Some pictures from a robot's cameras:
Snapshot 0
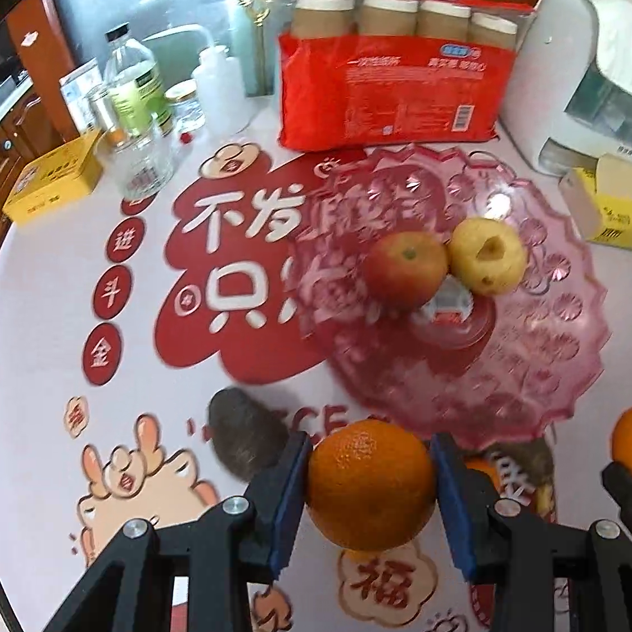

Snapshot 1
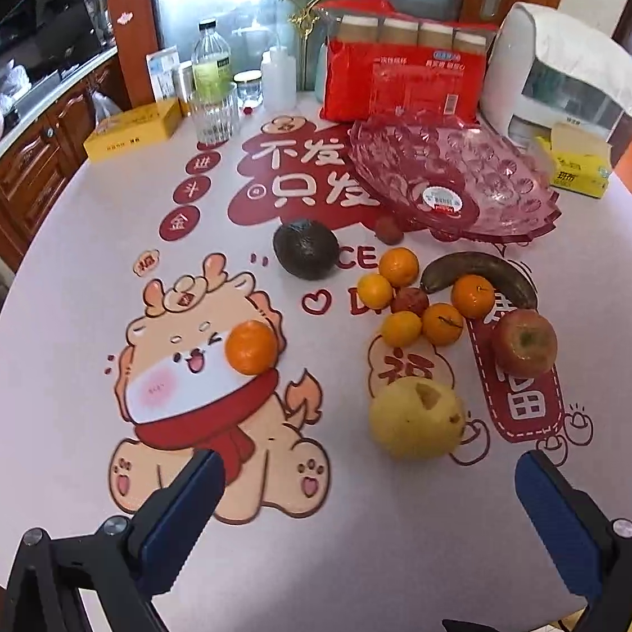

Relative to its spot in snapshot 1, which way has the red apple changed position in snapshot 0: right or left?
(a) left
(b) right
a

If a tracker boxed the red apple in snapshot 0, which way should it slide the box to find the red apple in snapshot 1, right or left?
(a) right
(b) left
a

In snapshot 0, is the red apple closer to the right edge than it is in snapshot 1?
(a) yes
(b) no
b

